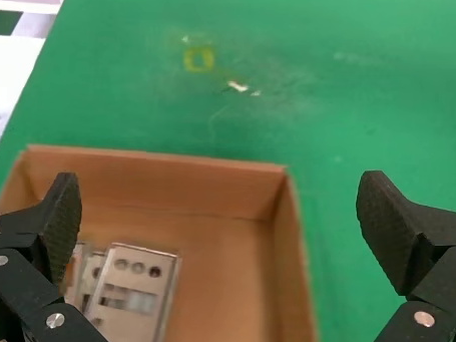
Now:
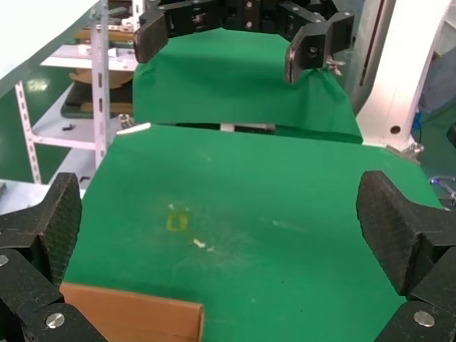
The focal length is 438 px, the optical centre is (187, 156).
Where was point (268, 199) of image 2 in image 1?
[319, 25]
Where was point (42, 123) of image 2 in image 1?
out of view
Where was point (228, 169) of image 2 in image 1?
out of view
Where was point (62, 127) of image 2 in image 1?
out of view
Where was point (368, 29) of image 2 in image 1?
out of view
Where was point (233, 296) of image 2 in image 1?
[305, 155]
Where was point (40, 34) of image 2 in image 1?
out of view
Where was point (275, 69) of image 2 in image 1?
out of view
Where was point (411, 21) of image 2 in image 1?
out of view
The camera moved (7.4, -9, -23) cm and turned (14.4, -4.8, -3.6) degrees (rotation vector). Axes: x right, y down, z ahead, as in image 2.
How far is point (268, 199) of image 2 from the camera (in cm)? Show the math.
Same point in image 1: (319, 25)
Lens distortion: small
With the camera's turn undone = (319, 25) rotated by (-14.4, 4.8, 3.6) degrees = (359, 146)
Shift in x = 359 - 268 = 91 px
Pixels from centre = 359 - 187 = 172 px
Depth = (focal length · move right - pixels from centre · move ahead) / shift = (438 · 7.4 - 172 · (-23)) / 91 = (3241.2 - (-3956)) / 91 = 7197.2 / 91 = 79.1 cm
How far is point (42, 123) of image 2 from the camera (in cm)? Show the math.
Same point in image 1: out of view, so can't triangulate
Depth by eye ≈ 173.3 cm
